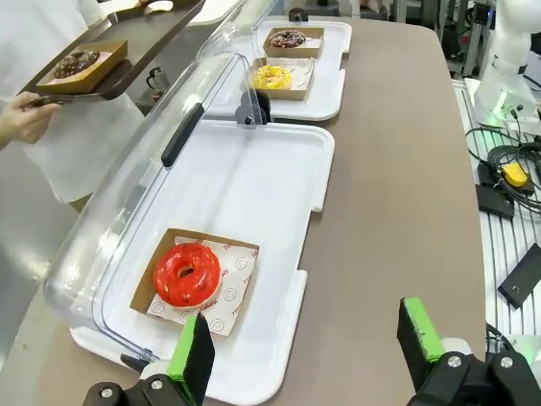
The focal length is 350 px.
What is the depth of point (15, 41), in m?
0.475
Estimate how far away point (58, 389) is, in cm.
37.6
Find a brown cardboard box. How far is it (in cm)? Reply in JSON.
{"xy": [313, 32], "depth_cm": 83.1}
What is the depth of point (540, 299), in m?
0.525
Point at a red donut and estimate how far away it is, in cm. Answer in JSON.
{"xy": [187, 274], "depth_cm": 45.2}
